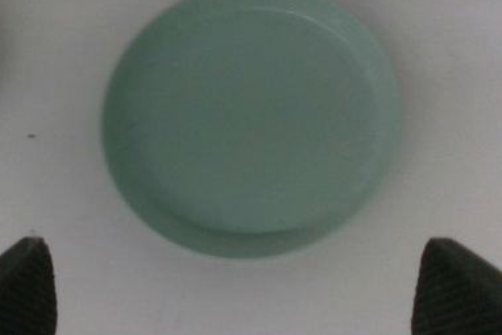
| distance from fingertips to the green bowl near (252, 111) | 28.1 centimeters. |
